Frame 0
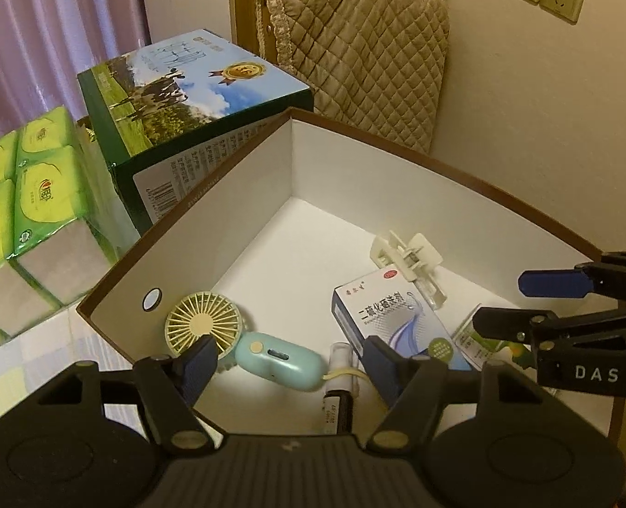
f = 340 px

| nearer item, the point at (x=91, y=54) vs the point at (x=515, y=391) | The point at (x=515, y=391) |
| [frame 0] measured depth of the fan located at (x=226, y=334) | 245 millimeters |
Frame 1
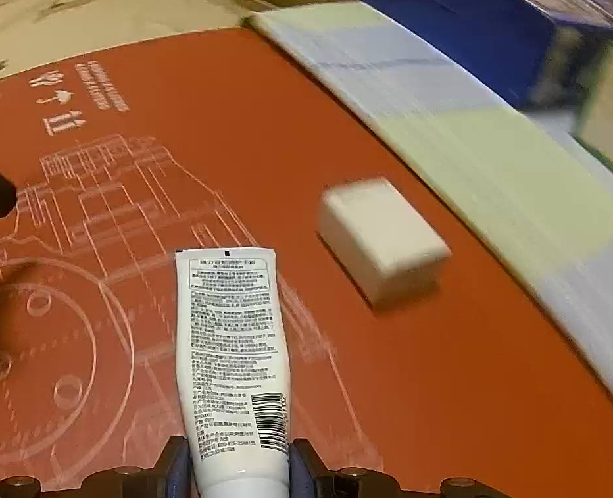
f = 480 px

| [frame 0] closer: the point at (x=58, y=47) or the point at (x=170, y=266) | The point at (x=170, y=266) |
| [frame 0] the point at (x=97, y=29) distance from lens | 818 millimeters |
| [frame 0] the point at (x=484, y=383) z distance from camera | 78 millimeters |
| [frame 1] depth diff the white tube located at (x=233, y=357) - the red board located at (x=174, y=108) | -137 millimeters |
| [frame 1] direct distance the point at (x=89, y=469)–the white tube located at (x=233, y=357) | 61 millimeters |
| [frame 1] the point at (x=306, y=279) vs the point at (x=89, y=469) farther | The point at (x=306, y=279) |
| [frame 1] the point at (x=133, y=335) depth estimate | 175 millimeters |
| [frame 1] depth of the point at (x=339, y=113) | 311 millimeters |
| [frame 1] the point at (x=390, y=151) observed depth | 288 millimeters |
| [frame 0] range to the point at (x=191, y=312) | 254 millimeters |
